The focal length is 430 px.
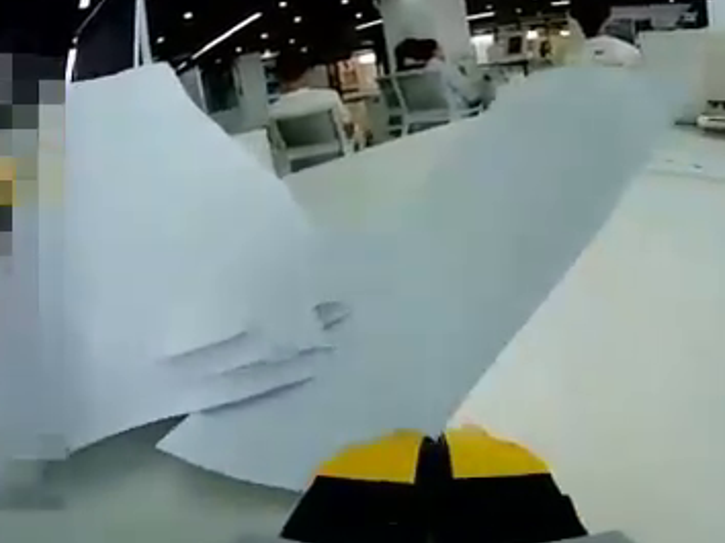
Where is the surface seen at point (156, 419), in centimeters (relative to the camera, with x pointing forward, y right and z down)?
(16.0, -8.8, 6.2)

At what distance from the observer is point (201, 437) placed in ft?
0.484

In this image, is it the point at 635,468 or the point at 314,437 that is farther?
the point at 314,437

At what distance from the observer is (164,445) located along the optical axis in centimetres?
14.5

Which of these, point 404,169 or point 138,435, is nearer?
point 138,435

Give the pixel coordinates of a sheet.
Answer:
[451,294]

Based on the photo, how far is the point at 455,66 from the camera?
270.5 centimetres

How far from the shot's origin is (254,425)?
0.491 feet

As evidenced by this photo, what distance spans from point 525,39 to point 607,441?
11.677ft

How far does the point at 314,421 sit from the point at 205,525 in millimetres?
55

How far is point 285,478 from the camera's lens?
12.3 centimetres

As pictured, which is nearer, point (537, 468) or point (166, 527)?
point (537, 468)

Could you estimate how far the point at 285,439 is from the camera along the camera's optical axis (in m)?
0.141

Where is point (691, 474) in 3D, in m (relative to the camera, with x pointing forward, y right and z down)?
(0.082, 0.085, 0.059)

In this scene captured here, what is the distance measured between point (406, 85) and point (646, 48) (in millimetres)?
2652

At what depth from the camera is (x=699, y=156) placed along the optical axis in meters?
0.335

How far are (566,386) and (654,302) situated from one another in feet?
0.223

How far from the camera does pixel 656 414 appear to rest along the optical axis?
10.6cm
